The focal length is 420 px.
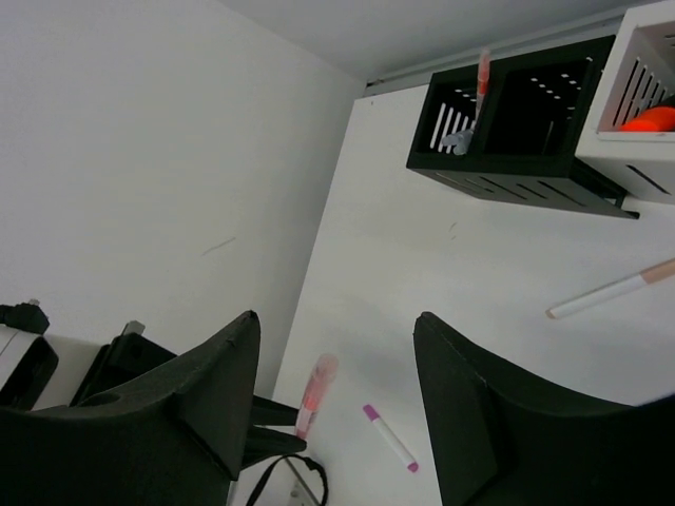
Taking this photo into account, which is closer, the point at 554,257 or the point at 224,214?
the point at 554,257

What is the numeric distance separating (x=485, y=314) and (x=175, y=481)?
460 mm

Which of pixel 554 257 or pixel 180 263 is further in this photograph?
pixel 180 263

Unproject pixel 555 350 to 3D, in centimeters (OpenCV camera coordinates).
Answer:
(21.0, 9.2, 41.2)

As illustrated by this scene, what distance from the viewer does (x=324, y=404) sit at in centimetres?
71.1

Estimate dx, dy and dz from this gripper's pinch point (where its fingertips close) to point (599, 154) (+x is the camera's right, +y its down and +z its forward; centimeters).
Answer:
(18.0, -9.4, 13.7)

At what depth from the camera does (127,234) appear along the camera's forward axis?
0.759 metres

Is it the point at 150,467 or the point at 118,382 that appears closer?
the point at 150,467

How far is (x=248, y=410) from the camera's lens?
12.5 centimetres

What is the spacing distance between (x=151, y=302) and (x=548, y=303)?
70.0 centimetres

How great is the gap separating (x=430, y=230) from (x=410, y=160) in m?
0.158

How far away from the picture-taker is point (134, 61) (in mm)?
713

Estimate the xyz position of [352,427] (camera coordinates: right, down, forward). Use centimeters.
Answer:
(1.2, 26.1, 63.8)

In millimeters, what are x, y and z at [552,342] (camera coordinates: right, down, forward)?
(209, 85, 416)

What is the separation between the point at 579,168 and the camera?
12.17 inches

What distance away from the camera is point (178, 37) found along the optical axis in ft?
2.428

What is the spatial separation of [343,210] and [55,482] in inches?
29.57

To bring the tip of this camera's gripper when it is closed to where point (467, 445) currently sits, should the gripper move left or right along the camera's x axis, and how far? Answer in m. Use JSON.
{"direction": "right", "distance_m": 0.029}

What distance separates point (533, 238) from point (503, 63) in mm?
188

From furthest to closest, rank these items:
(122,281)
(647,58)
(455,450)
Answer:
(122,281) → (647,58) → (455,450)

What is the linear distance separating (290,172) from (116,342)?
0.694 metres

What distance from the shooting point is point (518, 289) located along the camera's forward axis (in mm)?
458

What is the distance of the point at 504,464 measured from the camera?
68 mm

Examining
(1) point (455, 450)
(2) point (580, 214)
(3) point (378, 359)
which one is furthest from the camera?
(3) point (378, 359)

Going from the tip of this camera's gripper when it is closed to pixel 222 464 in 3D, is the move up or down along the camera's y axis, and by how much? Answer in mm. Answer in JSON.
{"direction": "down", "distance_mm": 28}

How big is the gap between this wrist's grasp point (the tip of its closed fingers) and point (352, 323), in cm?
55.0

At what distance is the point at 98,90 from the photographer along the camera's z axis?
69.4cm
